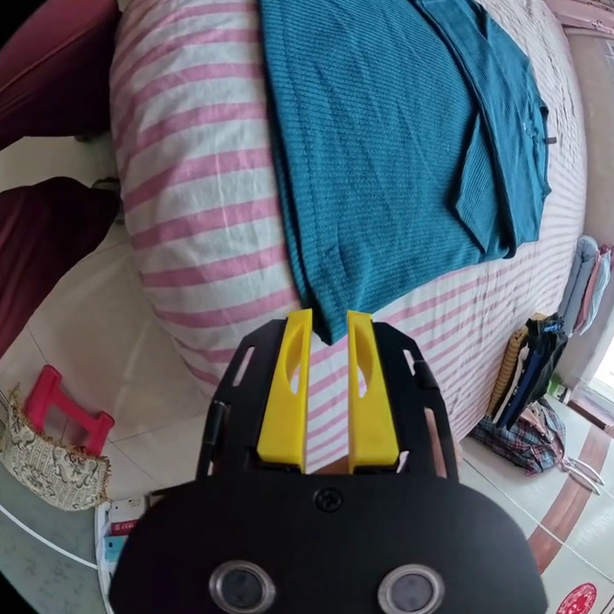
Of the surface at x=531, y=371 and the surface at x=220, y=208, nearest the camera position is the surface at x=220, y=208.
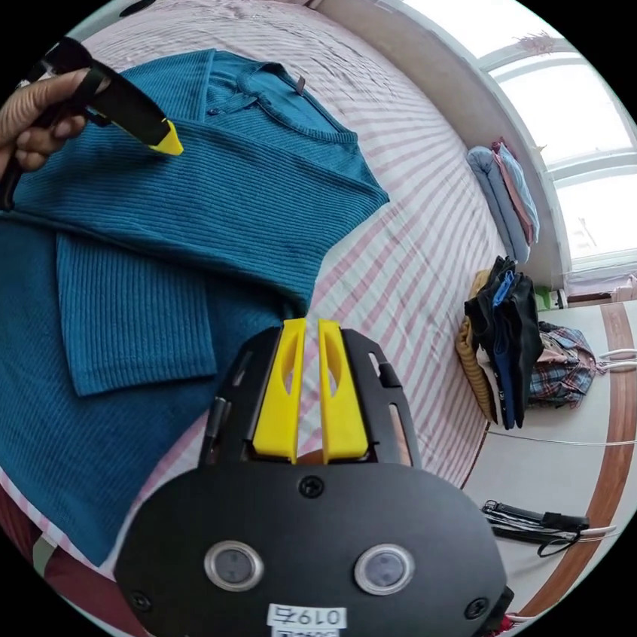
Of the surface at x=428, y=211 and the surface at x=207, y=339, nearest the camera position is the surface at x=207, y=339.
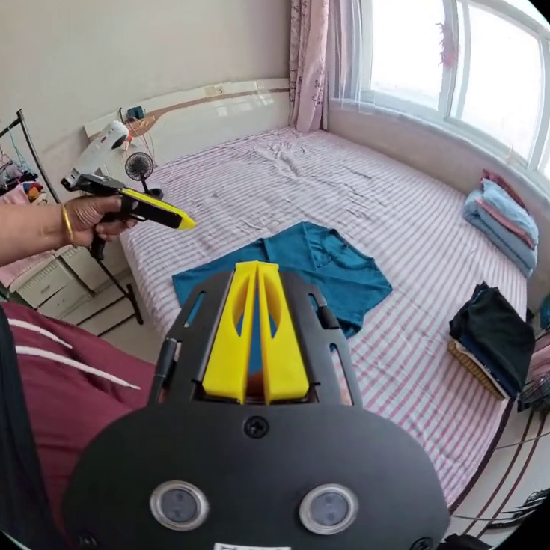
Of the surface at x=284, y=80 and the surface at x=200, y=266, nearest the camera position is the surface at x=200, y=266.
